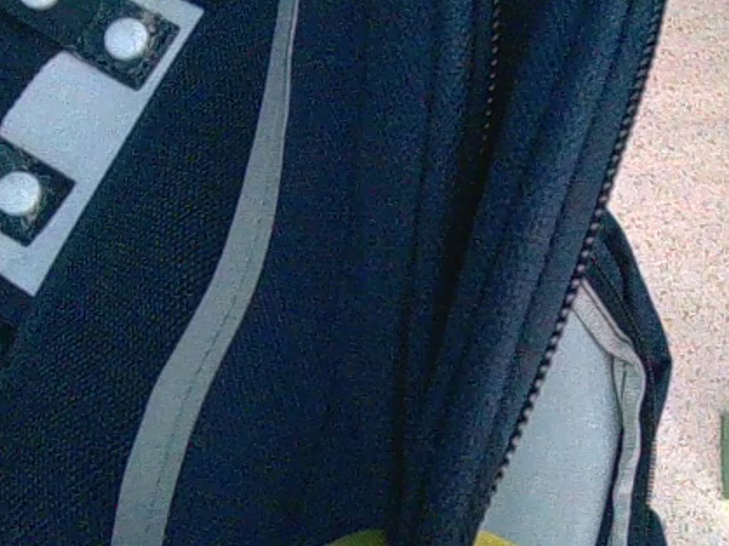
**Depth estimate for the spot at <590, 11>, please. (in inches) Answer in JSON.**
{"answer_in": 2.8}

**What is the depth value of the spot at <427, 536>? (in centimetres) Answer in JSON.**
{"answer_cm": 6.7}

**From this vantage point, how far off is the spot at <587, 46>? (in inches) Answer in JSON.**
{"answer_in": 2.8}

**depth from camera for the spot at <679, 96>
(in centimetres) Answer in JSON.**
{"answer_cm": 45.5}

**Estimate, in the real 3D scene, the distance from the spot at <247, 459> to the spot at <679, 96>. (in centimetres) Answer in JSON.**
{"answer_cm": 43.3}

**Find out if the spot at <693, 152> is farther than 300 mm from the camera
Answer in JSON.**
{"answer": true}

